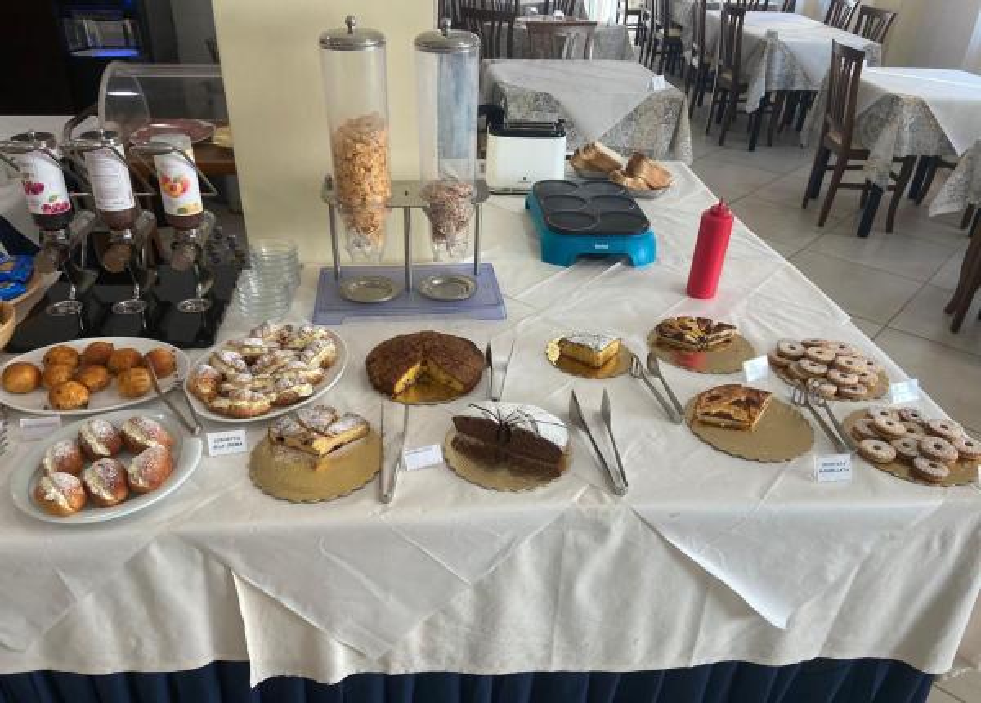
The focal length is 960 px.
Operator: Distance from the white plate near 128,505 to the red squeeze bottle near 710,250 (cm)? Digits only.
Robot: 126.0
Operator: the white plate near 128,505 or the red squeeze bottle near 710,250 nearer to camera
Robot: white plate
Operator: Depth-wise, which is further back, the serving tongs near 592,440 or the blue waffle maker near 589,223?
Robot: blue waffle maker
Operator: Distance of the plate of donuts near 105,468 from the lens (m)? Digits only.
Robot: 1.463
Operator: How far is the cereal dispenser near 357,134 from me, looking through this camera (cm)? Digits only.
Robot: 191.6
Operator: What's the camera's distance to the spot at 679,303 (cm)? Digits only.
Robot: 208.9
